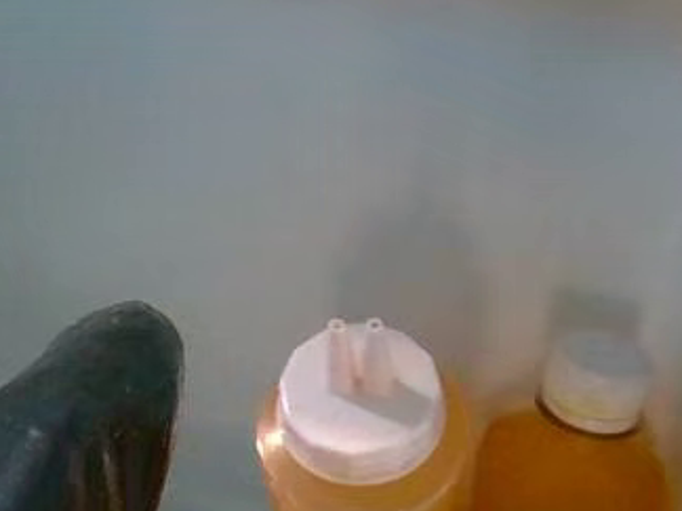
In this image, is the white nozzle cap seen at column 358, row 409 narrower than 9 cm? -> Yes.
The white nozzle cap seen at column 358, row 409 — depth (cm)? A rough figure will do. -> 20 cm.
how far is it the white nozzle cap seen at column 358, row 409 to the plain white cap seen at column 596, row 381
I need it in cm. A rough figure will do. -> 6 cm.
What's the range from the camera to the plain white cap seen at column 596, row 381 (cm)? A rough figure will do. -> 22 cm.
